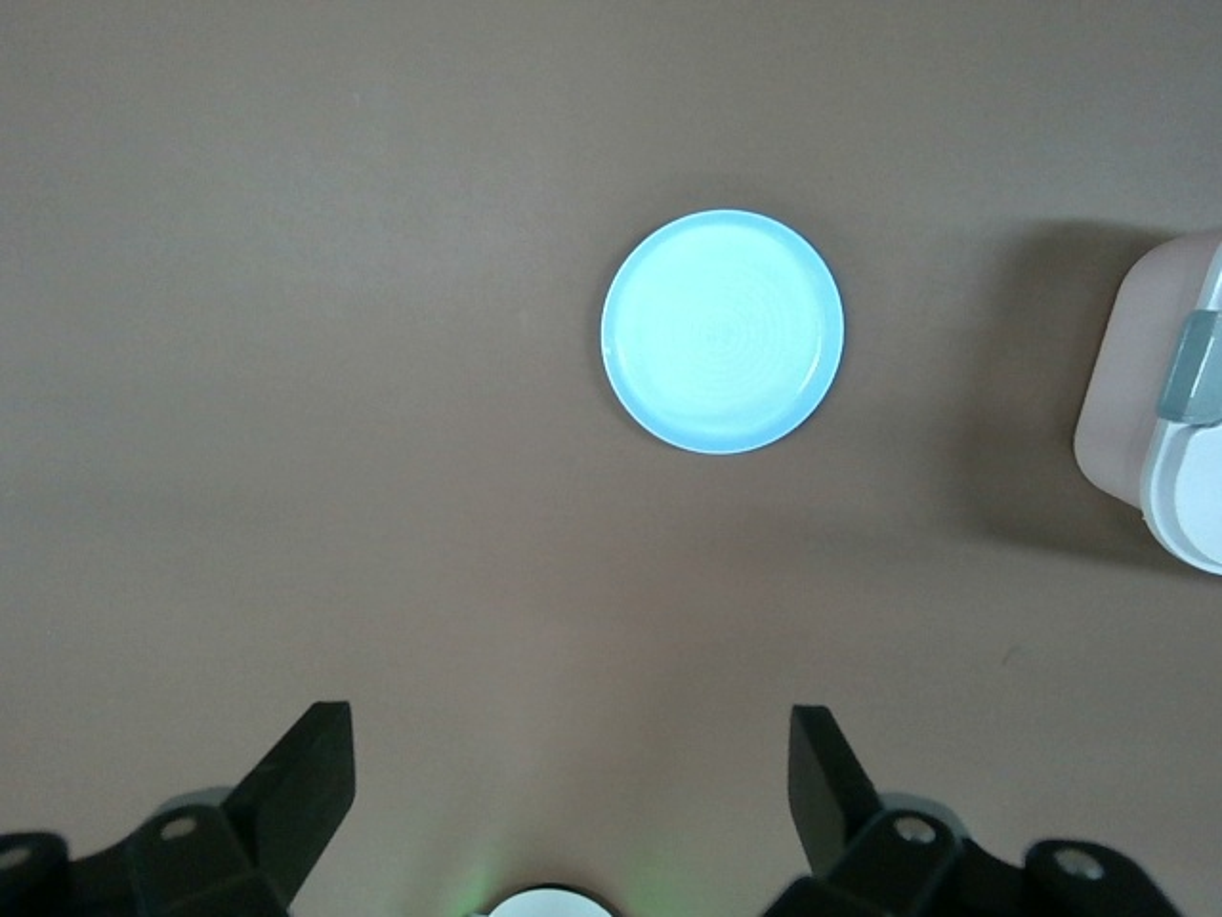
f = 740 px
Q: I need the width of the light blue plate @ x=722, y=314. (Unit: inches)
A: 7.3in
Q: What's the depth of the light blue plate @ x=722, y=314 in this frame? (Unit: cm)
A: 58.0cm
